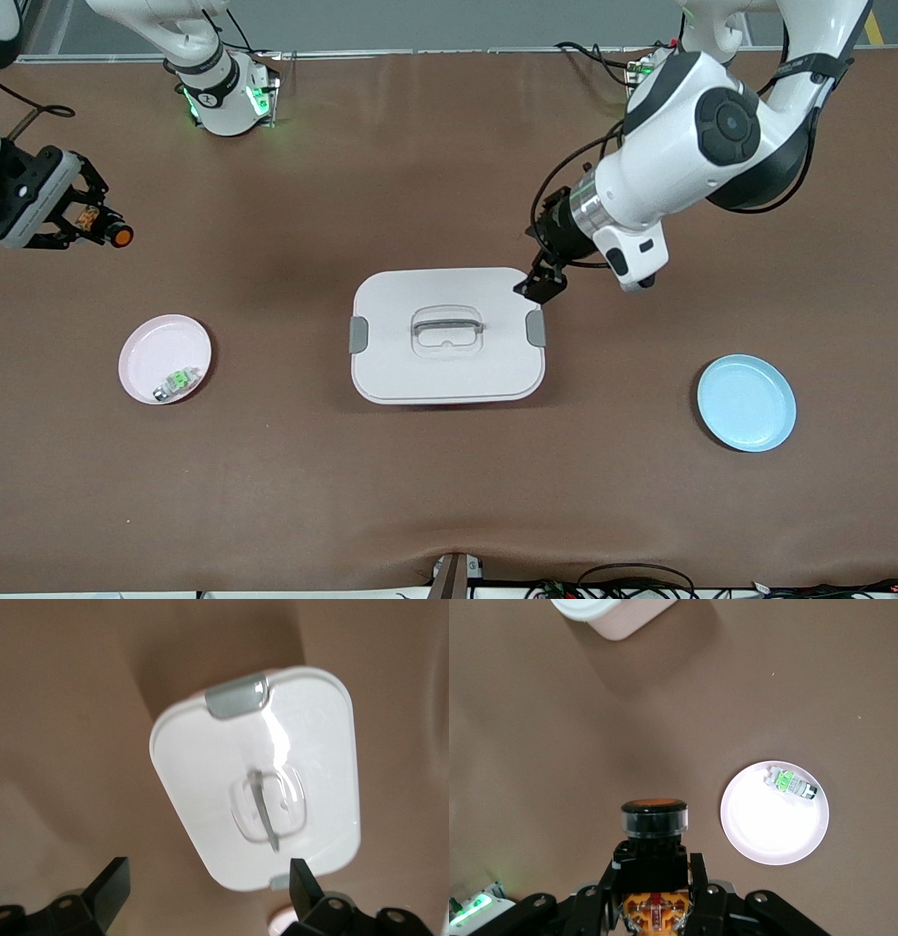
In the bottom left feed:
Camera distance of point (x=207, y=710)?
28.6cm, roughly.
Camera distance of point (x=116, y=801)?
53.6cm, roughly.
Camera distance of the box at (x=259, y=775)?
33.4cm, roughly.
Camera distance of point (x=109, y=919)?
12.3cm, roughly.
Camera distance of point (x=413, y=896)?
73.3cm, roughly.
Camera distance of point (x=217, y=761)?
32.0cm, roughly.
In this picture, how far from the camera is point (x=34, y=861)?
61.5cm or so.
